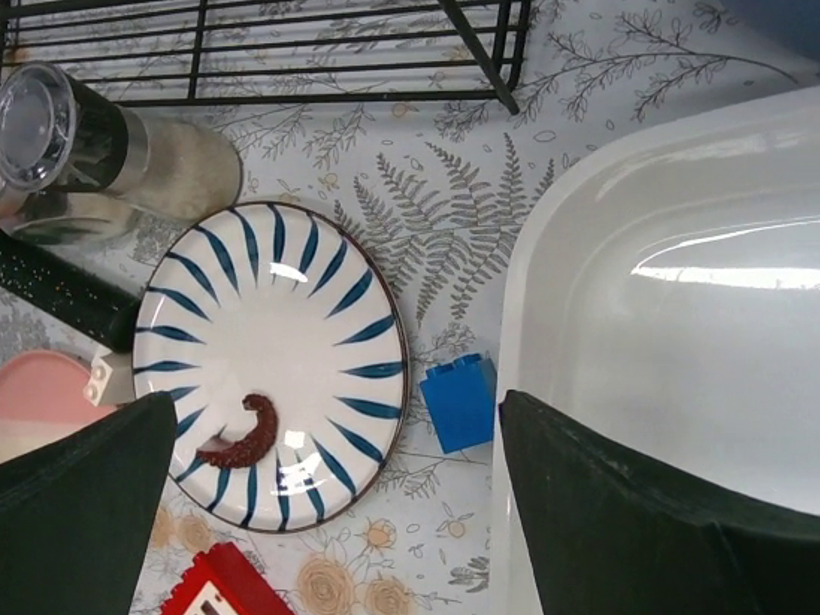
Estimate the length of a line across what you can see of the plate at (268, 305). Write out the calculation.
Real span ≈ 20.1 cm
Edges: (209, 216), (336, 514)
Span in the image = √((336 − 209)² + (514 − 216)²) = 324 px
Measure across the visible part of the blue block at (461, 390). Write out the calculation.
Real span ≈ 4.0 cm
Edges: (452, 363), (479, 442)
Span in the image = √((479 − 452)² + (442 − 363)²) = 83 px
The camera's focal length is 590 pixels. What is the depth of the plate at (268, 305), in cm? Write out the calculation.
Distance from the camera = focal length × real span / span in the image = 590 × 20.1 / 324 = 36.6 cm
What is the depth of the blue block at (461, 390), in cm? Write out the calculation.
Distance from the camera = focal length × real span / span in the image = 590 × 4.0 / 83 = 28.4 cm
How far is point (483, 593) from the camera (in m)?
0.315
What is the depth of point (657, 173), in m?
0.222
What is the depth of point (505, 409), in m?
0.152
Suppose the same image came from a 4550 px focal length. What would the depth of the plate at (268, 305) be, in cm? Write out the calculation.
Distance from the camera = focal length × real span / span in the image = 4550 × 20.1 / 324 = 282.3 cm
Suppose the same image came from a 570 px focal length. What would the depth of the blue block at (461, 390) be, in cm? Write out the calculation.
Distance from the camera = focal length × real span / span in the image = 570 × 4.0 / 83 = 27.5 cm
